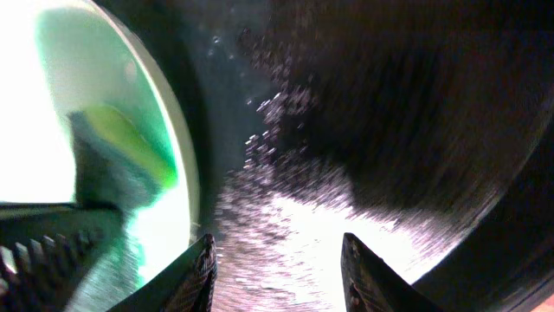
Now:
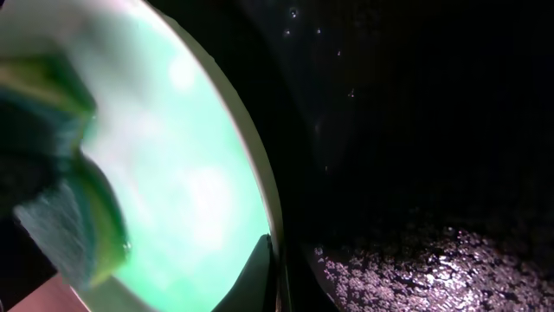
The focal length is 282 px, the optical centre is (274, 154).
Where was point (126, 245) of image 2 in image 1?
hidden
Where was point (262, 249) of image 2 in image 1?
on the gripper
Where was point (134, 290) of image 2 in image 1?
hidden
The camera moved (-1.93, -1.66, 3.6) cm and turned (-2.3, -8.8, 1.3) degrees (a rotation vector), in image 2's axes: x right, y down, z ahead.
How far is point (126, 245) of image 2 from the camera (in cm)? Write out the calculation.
In image 1: hidden, so can't triangulate
Estimated depth ≈ 16.1 cm
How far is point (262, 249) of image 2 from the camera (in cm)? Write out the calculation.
In image 1: it moves with the camera, so can't triangulate
Estimated depth ≈ 8.1 cm
